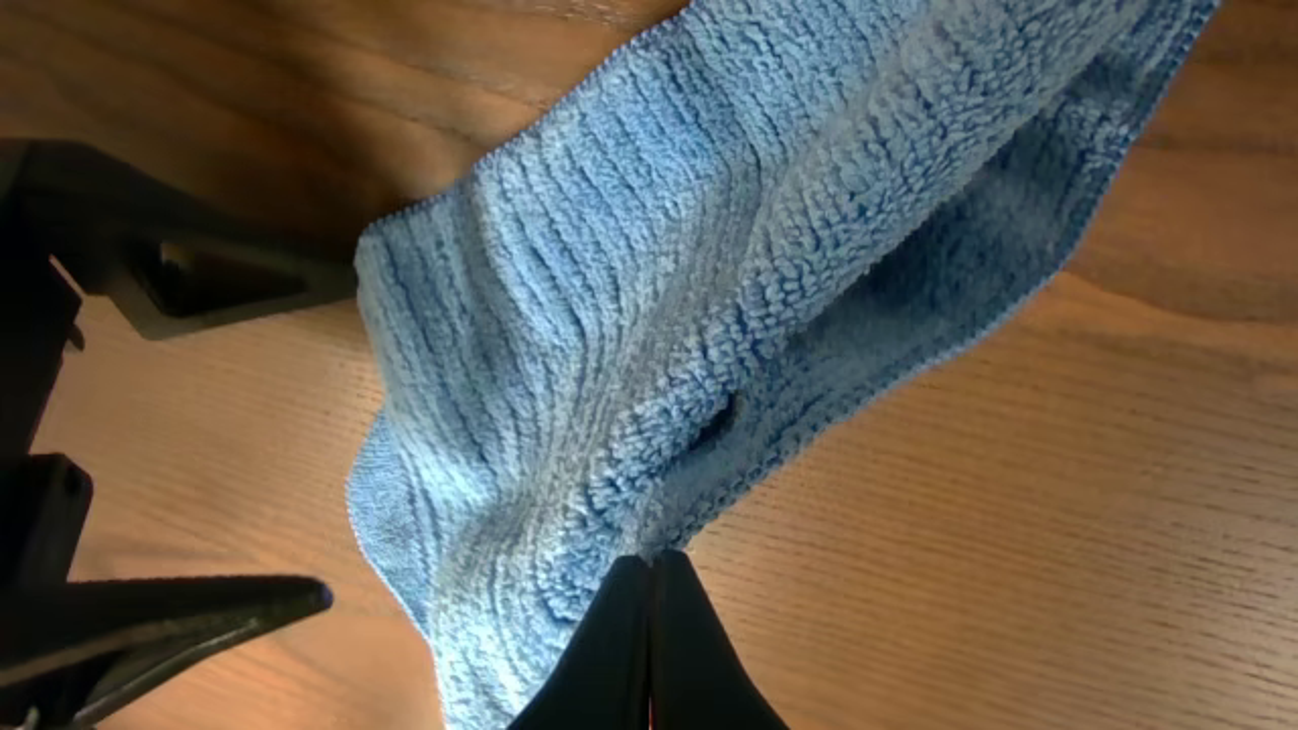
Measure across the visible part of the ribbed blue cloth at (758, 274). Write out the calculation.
True size ≈ 10.1 cm
Opposite edges: (595, 74), (863, 402)
Apparent size = √((863 - 595)² + (402 - 74)²) = 424 px
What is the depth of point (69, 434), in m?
0.276
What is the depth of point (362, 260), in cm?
19.1
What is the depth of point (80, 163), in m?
0.160
